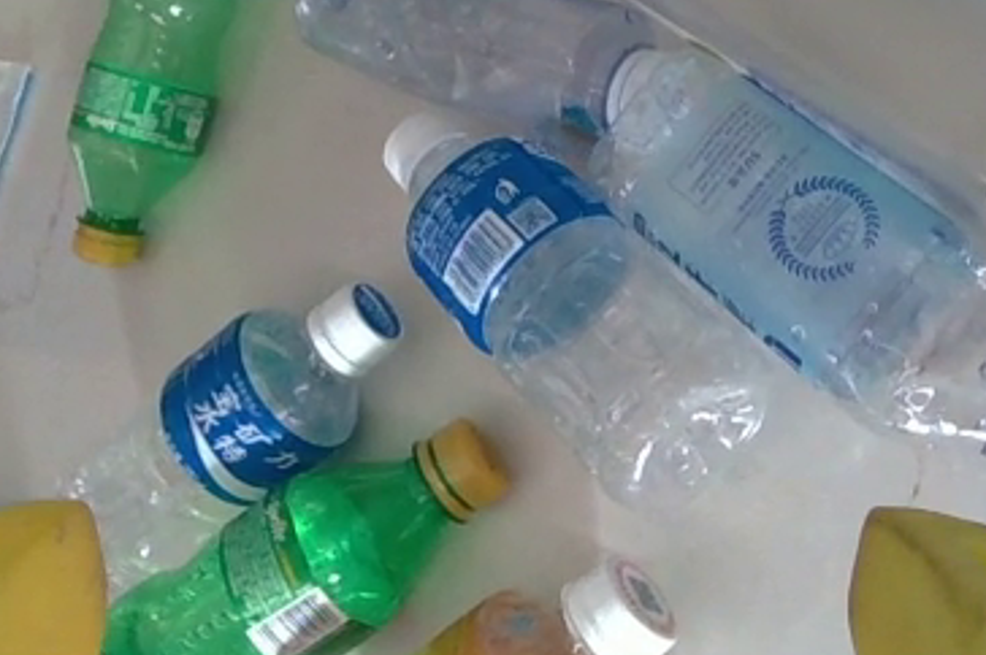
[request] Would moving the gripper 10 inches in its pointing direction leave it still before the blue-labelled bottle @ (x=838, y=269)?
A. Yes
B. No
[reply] B
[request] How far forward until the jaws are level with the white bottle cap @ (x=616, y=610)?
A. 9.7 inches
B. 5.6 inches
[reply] B
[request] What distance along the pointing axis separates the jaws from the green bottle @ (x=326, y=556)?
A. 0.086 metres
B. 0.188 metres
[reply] B
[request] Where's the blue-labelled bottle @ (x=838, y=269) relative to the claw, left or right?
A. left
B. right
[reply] B
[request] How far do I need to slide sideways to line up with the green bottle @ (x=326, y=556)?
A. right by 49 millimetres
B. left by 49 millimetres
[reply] B
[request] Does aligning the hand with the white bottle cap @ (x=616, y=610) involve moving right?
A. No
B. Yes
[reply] B
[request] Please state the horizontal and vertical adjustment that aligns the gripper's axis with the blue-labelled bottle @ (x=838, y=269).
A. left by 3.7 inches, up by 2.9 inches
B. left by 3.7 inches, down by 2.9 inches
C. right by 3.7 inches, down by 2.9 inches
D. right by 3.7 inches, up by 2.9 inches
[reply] C
